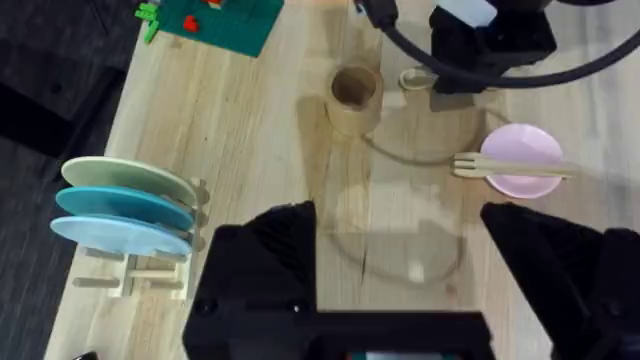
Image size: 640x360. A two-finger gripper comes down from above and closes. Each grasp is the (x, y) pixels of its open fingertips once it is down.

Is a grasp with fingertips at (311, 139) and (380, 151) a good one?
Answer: No

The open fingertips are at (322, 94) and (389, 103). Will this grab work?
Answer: Yes

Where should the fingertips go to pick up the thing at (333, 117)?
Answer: [[317, 101], [392, 98]]

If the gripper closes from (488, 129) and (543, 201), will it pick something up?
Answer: Yes

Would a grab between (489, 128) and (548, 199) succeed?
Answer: Yes

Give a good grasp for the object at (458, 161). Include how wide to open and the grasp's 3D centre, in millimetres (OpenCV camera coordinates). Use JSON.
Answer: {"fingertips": [[484, 131], [544, 201]], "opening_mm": 90, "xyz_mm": [200, -18, 371]}

